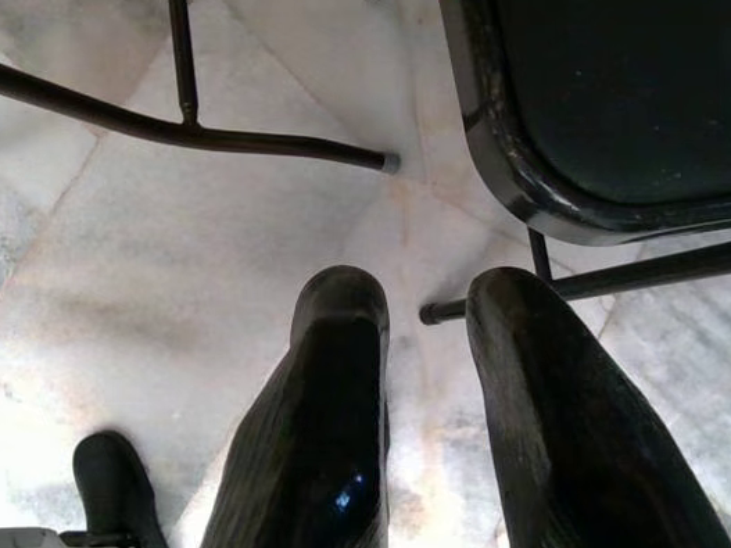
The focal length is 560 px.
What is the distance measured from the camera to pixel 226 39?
26.79 inches

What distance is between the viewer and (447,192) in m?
0.657

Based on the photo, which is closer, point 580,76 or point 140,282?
point 580,76

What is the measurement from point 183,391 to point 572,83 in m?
0.552

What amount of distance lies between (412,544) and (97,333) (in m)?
0.435

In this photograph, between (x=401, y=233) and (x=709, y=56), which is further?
(x=401, y=233)

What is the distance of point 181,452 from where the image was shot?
25.59 inches

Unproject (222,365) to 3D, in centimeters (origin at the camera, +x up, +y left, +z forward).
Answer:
(-10.5, 16.3, 65.4)

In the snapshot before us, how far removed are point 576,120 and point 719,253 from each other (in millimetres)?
181

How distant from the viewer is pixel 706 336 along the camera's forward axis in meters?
0.644

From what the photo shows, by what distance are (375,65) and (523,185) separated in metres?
0.473

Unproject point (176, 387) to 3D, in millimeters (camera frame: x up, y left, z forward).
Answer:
(-130, 215, 655)

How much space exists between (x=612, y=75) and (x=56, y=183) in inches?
25.38

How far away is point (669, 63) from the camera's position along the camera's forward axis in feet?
0.817

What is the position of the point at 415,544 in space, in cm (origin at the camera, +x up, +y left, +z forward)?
(-30.6, -5.7, 63.5)

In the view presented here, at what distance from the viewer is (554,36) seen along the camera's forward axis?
251 millimetres

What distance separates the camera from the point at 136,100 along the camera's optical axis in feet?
2.233

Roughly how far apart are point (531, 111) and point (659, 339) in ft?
1.658

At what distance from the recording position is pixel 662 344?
64.5cm

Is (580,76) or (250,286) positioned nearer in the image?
(580,76)

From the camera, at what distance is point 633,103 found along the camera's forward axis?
0.248 m
